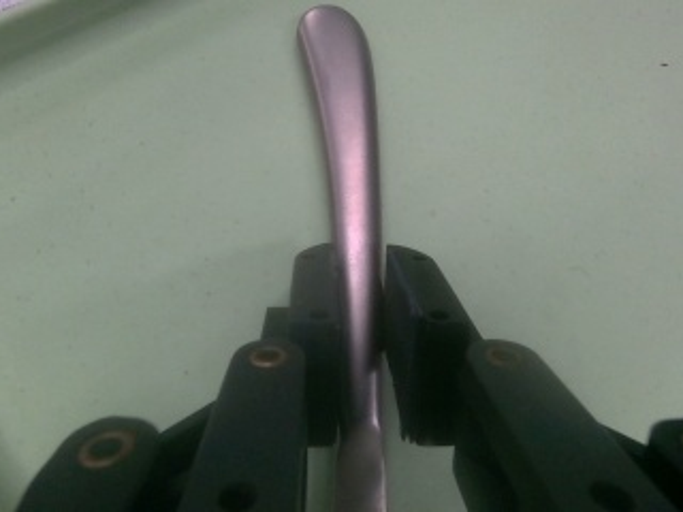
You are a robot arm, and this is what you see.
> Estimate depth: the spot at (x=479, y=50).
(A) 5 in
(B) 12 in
(A)
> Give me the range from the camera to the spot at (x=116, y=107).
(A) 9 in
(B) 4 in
(B)
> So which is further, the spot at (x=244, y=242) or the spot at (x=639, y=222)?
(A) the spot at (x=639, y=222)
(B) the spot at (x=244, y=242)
(A)
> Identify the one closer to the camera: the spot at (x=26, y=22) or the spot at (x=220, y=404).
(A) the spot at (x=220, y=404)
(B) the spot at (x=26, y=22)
(A)
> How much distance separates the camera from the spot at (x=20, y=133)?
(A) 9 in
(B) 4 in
(B)
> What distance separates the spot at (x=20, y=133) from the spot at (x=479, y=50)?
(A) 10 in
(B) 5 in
(B)
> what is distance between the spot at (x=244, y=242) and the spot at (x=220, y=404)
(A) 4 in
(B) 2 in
(B)
